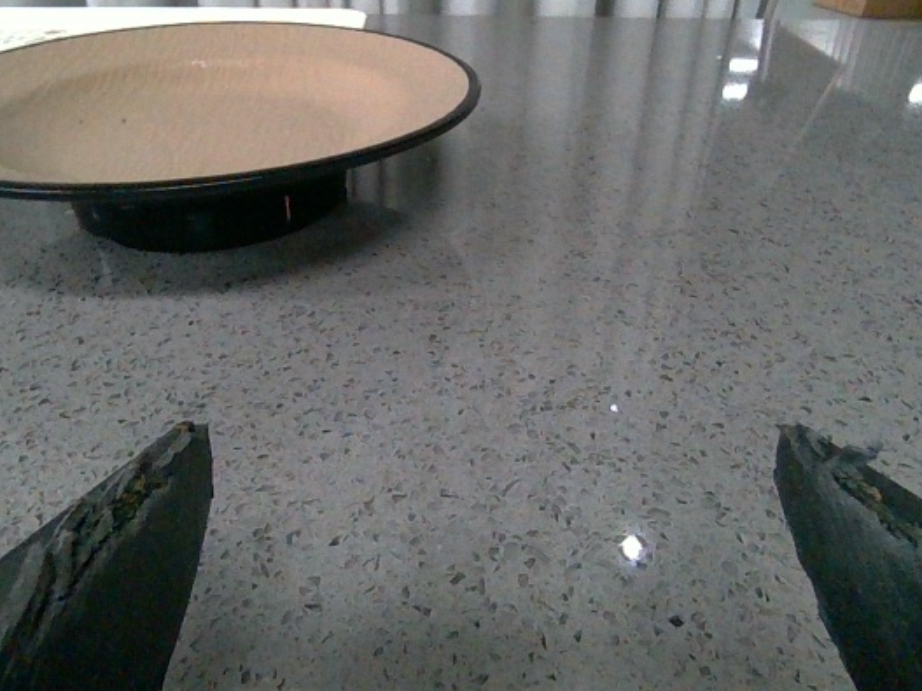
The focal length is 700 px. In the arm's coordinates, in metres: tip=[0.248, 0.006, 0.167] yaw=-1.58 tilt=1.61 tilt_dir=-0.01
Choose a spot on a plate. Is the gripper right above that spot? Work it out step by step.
Plate: at (175, 107)
Where the gripper would land: (473, 659)
Error right in the picture ≈ -0.128 m
Error up in the picture ≈ 0.258 m
Picture right, in the arm's axes = (cos(yaw), sin(yaw)) = (cos(-1.58), sin(-1.58)) = (-0.009, -1.000)
Picture up, in the arm's axes = (-sin(yaw), cos(yaw)) = (1.000, -0.009)
Move = error right * picture right + error up * picture up = -0.128 * (-0.009, -1.000) + 0.258 * (1.000, -0.009) = (0.259, 0.126) m
Goal = tip + move = (0.248, 0.006) + (0.259, 0.126) = (0.507, 0.132) m
Length of the move = sqrt(0.259^2 + 0.126^2) = 0.288 m
Lined up (within 0.02 m)? 0.288 >= 0.02, so no
